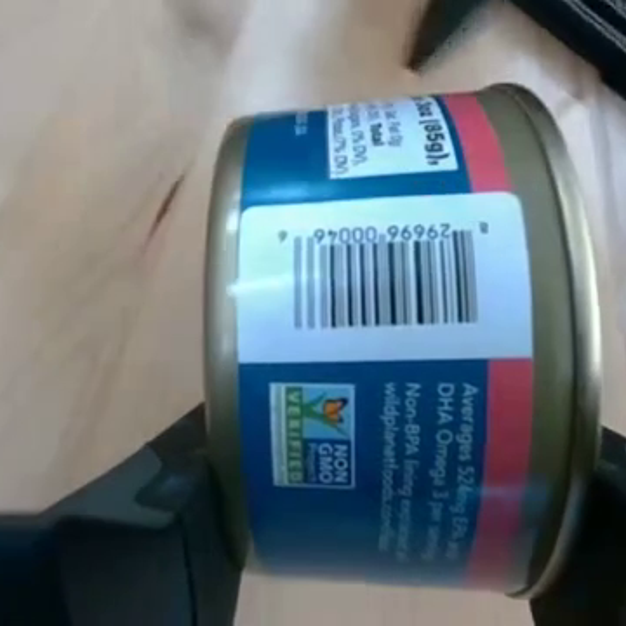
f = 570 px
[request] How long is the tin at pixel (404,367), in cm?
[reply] 7.0cm.
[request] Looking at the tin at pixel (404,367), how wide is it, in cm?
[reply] 4.7cm.
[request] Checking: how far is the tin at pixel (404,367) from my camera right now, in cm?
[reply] 6.7cm.
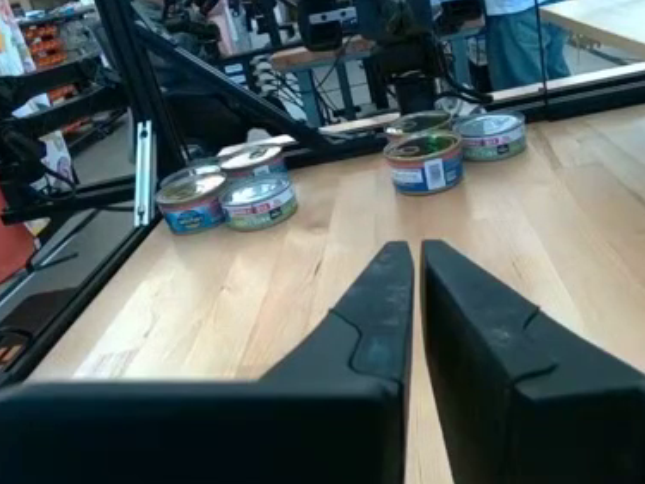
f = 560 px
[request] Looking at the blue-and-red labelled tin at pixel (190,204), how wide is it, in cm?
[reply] 6.8cm.
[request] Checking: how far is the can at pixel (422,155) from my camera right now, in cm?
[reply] 55.3cm.
